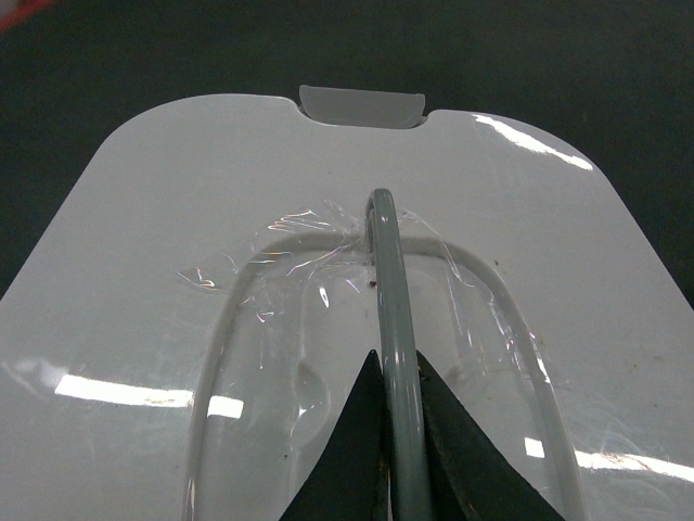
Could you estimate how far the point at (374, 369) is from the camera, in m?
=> It's about 0.087 m away.
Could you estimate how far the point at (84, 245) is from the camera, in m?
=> It's about 0.148 m away.
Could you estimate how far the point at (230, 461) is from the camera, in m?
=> It's about 0.109 m away.
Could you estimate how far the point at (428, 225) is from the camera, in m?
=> It's about 0.168 m away.
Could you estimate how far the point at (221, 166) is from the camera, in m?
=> It's about 0.180 m away.
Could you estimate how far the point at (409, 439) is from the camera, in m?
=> It's about 0.073 m away.
